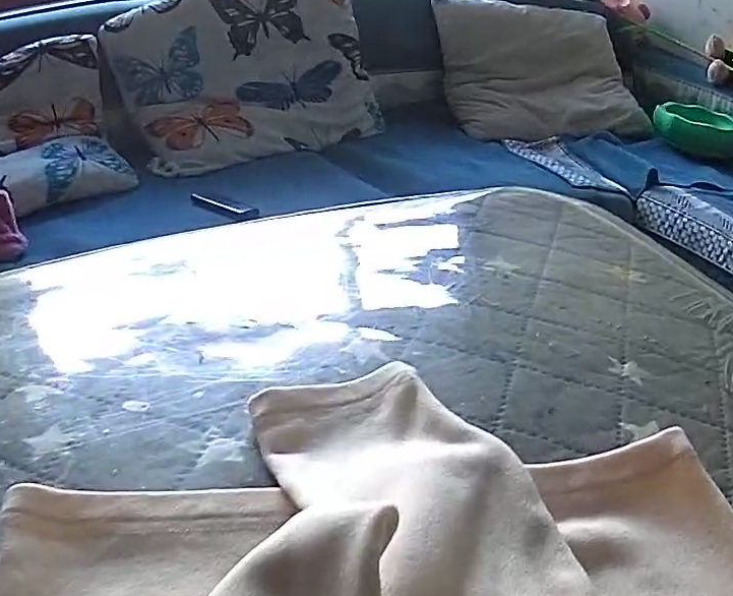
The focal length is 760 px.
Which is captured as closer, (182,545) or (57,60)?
(182,545)

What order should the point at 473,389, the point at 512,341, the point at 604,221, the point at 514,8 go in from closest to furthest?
the point at 473,389
the point at 512,341
the point at 604,221
the point at 514,8

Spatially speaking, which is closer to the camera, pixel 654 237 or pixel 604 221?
pixel 604 221

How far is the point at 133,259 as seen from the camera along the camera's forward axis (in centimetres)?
45.0

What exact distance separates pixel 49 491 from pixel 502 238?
34.6 cm

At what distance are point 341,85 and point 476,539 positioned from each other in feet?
5.455

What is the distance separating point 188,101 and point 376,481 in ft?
4.970

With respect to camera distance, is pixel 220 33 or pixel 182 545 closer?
pixel 182 545

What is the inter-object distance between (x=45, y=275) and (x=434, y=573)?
0.327m

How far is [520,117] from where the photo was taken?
75.25 inches

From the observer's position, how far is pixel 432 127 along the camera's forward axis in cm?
191.3

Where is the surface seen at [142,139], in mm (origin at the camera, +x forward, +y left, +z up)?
(1608, 479, 368)

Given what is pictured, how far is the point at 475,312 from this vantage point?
1.345 ft

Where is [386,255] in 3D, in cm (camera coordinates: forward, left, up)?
(46.5, -1.3, 2.6)

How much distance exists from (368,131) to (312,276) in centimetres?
143.5

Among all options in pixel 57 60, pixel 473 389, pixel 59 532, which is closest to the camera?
pixel 59 532

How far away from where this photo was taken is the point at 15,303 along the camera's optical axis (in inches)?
15.92

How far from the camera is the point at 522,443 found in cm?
31.1

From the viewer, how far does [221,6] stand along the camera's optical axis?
5.326 ft

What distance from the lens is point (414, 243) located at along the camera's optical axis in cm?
48.4

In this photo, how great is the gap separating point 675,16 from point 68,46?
6.016ft

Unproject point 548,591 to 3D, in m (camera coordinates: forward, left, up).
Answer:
(0.217, -0.058, -0.088)

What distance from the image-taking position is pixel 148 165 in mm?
1582
